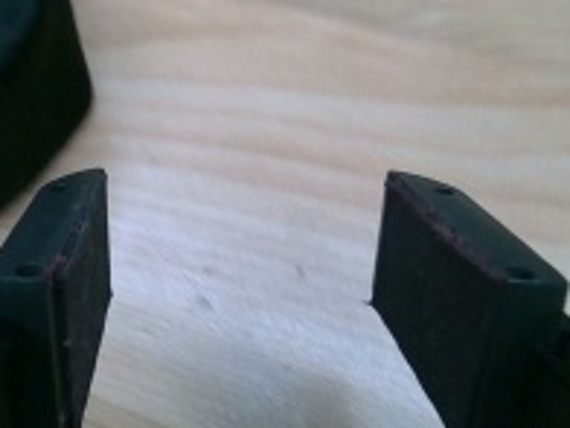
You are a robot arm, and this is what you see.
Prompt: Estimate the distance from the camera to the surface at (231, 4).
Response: The surface at (231, 4) appears at a camera distance of 0.18 m.

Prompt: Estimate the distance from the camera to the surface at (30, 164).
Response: The surface at (30, 164) appears at a camera distance of 0.14 m.

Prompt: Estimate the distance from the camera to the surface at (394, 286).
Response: The surface at (394, 286) appears at a camera distance of 0.10 m.

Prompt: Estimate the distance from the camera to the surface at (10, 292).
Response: The surface at (10, 292) appears at a camera distance of 0.07 m.

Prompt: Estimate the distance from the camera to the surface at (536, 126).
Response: The surface at (536, 126) appears at a camera distance of 0.17 m.

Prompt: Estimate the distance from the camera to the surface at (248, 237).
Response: The surface at (248, 237) appears at a camera distance of 0.14 m.

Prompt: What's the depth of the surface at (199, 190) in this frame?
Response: The surface at (199, 190) is at a depth of 0.15 m.

